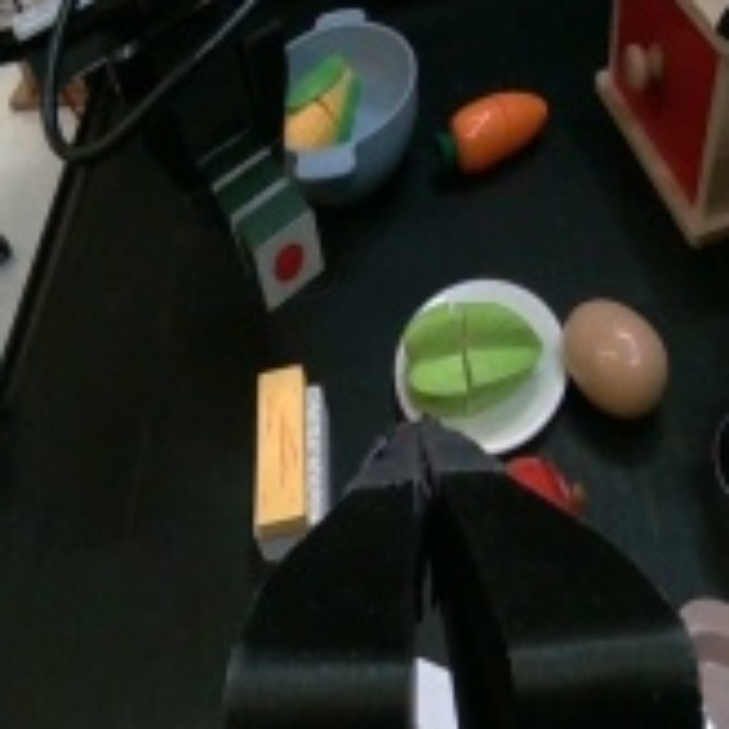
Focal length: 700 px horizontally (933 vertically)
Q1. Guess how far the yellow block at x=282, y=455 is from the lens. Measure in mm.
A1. I'd say 372 mm.

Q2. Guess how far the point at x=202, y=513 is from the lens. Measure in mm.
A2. I'd say 404 mm.

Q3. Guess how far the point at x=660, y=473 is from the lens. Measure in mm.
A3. I'd say 365 mm.

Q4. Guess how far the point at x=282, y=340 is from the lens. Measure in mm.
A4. I'd say 468 mm.

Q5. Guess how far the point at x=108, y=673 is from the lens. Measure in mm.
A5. I'd say 360 mm.

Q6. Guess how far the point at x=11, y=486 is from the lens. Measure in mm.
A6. I'd say 441 mm.

